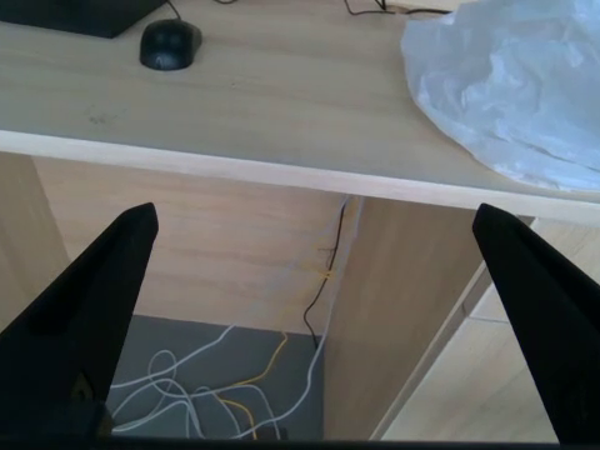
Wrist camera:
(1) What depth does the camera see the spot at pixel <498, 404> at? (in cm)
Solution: 50.3 centimetres
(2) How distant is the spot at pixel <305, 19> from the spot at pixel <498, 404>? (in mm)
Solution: 537 millimetres
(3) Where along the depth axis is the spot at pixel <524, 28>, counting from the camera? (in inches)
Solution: 11.5 inches
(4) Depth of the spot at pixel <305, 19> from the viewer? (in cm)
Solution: 52.1 centimetres
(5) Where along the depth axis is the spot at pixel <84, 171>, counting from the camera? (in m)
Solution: 0.841 metres
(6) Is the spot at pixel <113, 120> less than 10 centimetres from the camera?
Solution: no
